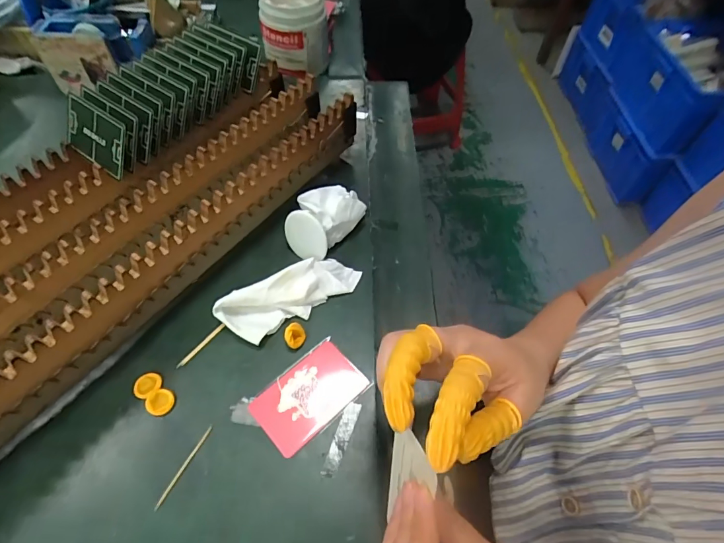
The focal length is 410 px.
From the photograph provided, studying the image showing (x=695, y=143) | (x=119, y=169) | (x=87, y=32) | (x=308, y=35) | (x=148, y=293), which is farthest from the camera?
(x=695, y=143)

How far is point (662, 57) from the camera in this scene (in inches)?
54.06

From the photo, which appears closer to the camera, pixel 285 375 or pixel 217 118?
pixel 285 375

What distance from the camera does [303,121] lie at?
18.16 inches

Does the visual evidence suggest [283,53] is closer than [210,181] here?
No

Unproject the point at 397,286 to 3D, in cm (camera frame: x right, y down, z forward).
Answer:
(3.6, 1.5, 41.0)

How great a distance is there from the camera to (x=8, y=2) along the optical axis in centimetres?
53.2

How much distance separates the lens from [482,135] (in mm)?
1711

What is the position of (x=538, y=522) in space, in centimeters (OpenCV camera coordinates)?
(13.5, 19.1, 30.9)

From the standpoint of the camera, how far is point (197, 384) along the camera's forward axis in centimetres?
33.6

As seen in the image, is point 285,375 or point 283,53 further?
point 283,53

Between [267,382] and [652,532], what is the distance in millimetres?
272

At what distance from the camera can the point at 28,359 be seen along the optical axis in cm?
27.7

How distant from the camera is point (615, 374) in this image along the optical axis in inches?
10.02

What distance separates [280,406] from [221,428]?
4.7 cm

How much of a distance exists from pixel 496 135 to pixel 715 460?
1.71 meters

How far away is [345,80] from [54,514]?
0.56 m

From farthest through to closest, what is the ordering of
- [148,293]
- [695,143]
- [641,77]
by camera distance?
[641,77] → [695,143] → [148,293]

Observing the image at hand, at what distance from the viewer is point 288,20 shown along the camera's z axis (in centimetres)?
54.1

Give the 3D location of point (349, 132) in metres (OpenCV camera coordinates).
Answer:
(-0.014, -0.156, 0.453)

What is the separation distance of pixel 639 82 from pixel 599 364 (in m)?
1.58

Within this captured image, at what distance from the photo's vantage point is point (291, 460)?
0.31 metres

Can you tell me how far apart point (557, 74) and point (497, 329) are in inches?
58.15
